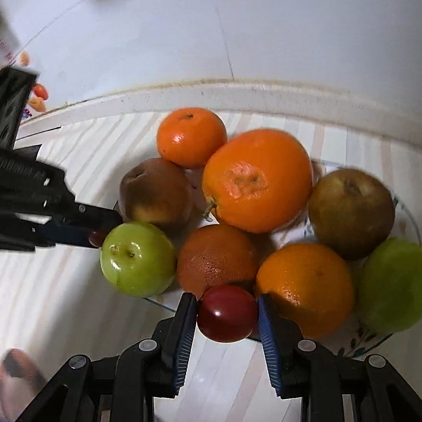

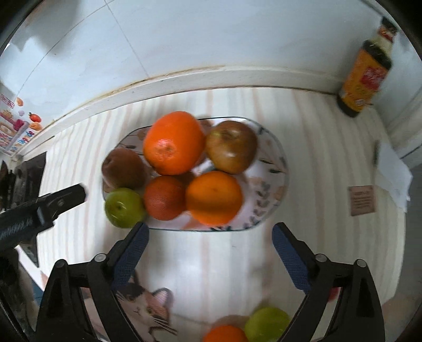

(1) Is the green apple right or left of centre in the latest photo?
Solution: left
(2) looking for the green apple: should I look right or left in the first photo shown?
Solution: left
